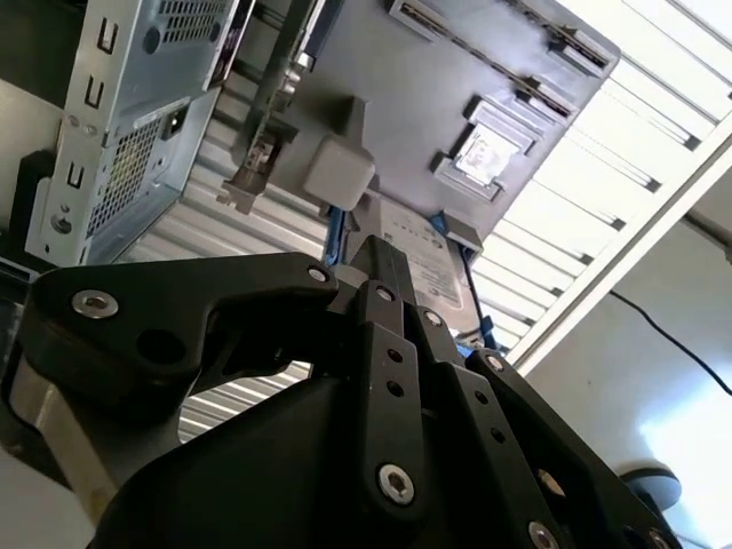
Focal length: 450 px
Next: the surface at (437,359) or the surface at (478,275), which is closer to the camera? surface at (437,359)
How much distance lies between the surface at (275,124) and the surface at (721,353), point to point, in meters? 1.567
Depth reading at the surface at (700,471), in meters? 1.861
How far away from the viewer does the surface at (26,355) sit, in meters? 0.068
